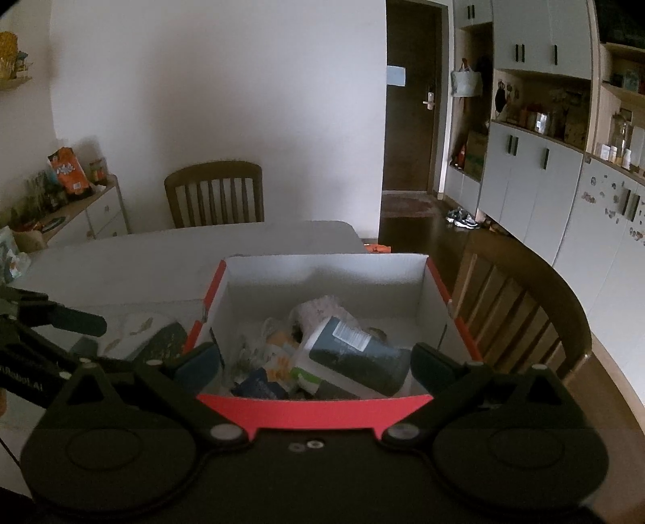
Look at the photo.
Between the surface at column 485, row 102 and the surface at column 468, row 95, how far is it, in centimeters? Just about 20.3 cm.
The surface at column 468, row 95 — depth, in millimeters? Estimated at 2210 mm.
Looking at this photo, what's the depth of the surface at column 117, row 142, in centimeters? Roughly 108.2 cm from the viewpoint.
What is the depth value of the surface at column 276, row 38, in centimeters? 94.3 cm.
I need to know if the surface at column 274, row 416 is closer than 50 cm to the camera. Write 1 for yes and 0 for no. 1
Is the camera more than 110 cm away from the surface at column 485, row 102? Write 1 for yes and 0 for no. 1
